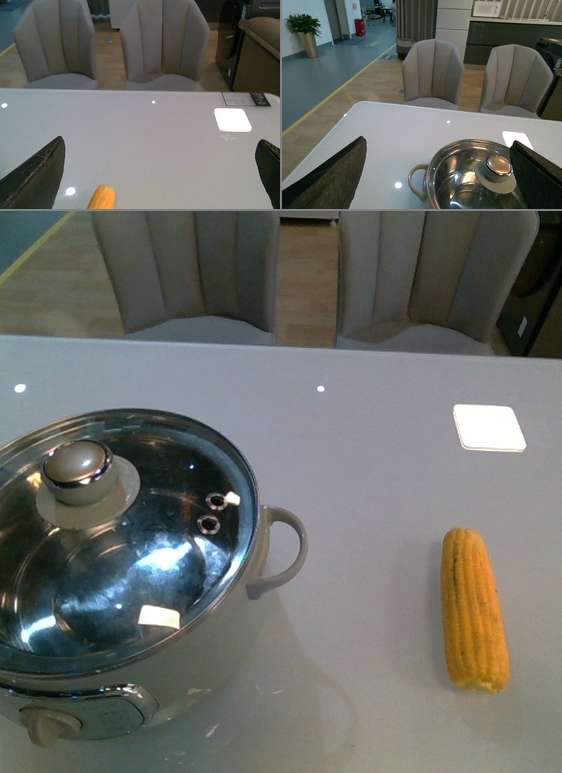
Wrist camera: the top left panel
To be level with the corn at <98, 208>, the gripper must still advance 15.8 cm.
The alignment correction needed for the corn at <98, 208> in the gripper's own frame is 7.8 cm to the left and 28.4 cm down.
